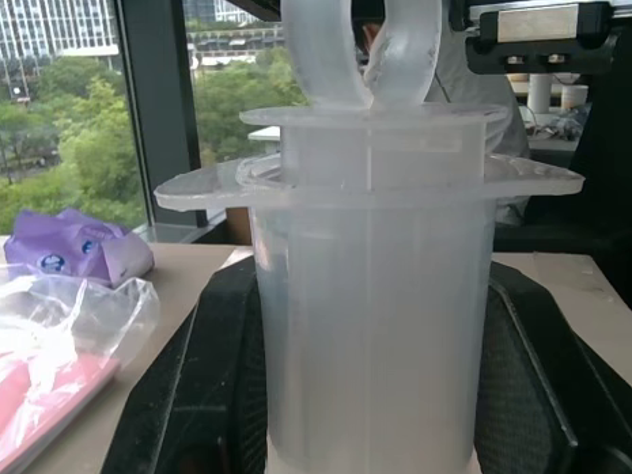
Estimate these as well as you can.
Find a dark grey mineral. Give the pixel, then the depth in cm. I can't tell, because I don't see any dark grey mineral.
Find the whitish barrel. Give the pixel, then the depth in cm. <371, 322>, 7.3 cm
